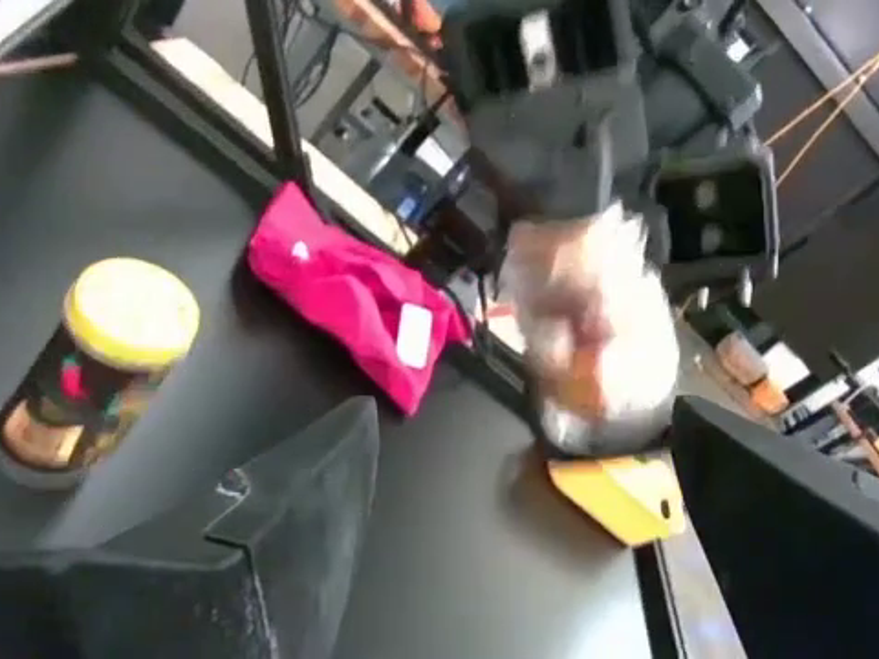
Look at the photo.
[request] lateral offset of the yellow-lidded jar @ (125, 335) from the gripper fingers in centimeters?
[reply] Left by 15.3 centimetres
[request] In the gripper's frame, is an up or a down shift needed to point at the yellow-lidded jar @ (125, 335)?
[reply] Down
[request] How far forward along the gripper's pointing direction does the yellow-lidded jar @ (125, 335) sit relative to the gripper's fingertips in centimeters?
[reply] 12.4 centimetres
